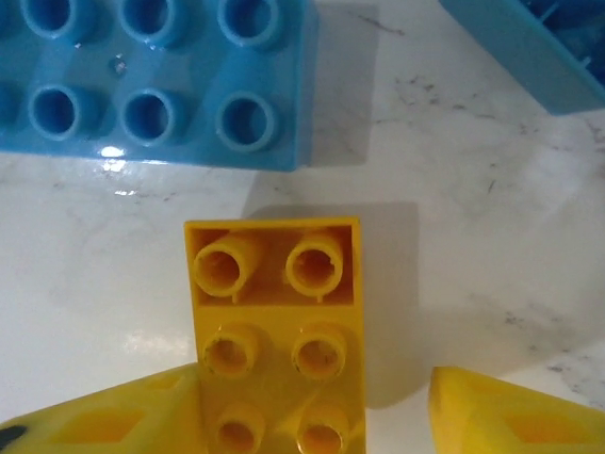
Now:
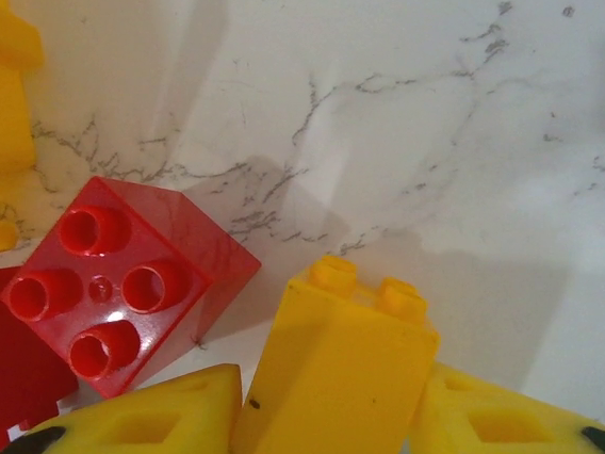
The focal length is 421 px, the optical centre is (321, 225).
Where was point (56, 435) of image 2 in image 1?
on the gripper
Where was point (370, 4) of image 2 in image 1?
out of view
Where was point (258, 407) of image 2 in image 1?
moved
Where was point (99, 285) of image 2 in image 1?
moved
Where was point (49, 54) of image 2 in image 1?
out of view
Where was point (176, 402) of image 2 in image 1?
on the gripper
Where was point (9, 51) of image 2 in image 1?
out of view
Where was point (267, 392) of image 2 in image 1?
moved
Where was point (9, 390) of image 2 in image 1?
out of view
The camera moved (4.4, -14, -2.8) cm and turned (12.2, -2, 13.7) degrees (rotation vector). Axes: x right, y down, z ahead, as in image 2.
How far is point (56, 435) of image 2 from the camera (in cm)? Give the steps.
Match in image 1: it moves with the camera, so can't triangulate
Depth: about 6.1 cm
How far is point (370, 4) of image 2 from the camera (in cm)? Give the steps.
Match in image 1: out of view, so can't triangulate
Depth: about 11.2 cm
